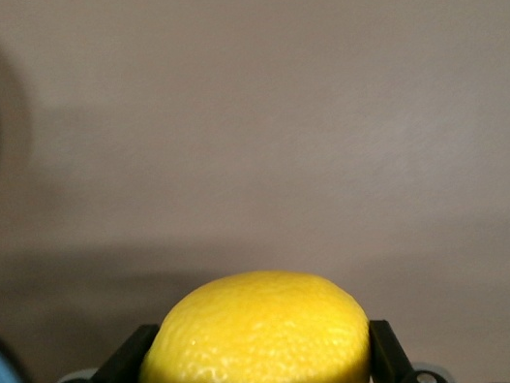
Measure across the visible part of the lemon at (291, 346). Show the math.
Physical size ≈ 7.6 cm
Endpoints: (151, 346), (368, 346)
Apparent size = 368 - 151 = 217 px
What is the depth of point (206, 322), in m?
0.124
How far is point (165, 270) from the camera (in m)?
0.272
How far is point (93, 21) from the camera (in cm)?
27.2
